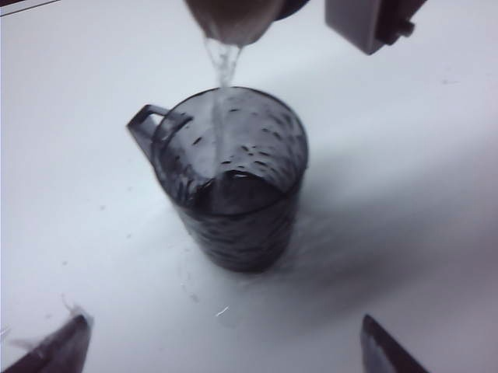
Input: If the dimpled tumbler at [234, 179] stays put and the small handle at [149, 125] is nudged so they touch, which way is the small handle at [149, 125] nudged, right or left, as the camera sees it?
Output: Right
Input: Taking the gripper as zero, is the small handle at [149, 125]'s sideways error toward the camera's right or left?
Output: Left
